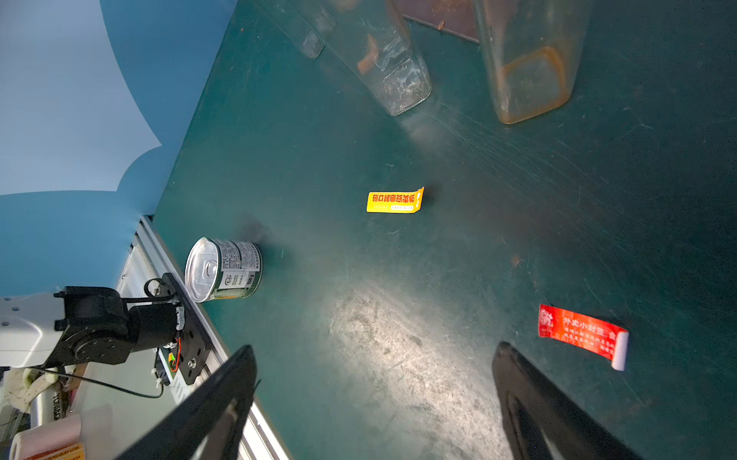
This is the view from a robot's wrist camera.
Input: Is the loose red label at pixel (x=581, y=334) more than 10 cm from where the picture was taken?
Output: yes
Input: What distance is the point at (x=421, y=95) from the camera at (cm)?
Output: 27.1 cm
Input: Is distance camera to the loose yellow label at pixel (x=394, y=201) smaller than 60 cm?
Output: yes
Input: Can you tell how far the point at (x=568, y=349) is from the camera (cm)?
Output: 18.4 cm
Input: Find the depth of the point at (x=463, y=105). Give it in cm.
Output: 25.5 cm
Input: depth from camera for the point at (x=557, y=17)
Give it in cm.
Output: 14.0 cm
